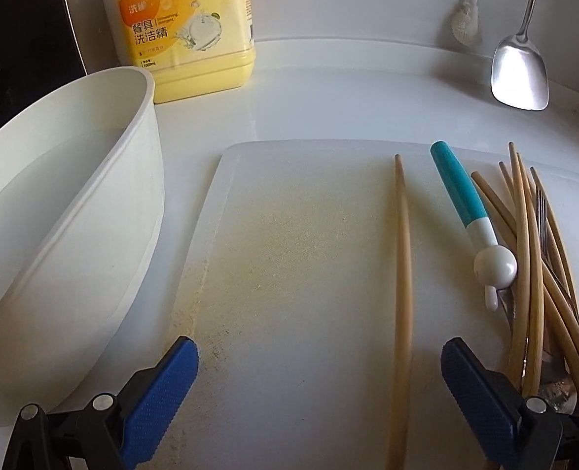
is the cutting board at <295, 246> closer than 20 centimetres to the camera
Answer in JSON. Answer: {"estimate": true}
How far off is the spot at <144, 345> from whoever took this picture? [cm] Answer in JSON. Answer: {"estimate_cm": 12.8}
Please report the distance between the lens and the spot at <473, 204>. [cm] Answer in JSON. Answer: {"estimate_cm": 13.0}
